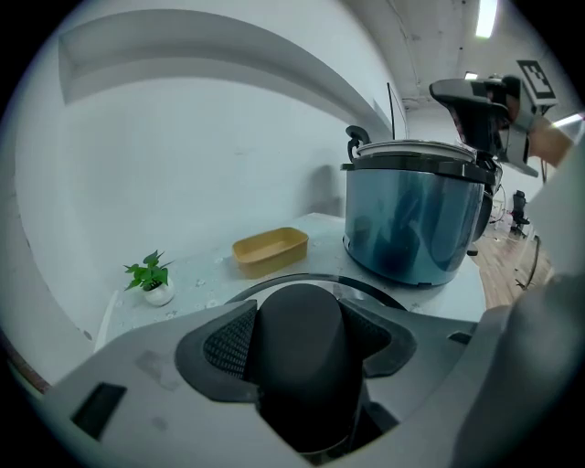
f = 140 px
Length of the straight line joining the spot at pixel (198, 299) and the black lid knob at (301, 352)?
0.258 m
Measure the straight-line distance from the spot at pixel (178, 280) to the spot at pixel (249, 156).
0.455 m
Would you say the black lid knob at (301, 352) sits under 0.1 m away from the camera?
yes
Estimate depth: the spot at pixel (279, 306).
0.085 m
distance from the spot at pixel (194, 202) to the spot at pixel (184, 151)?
0.158 m
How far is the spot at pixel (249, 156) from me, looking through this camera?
0.456 m
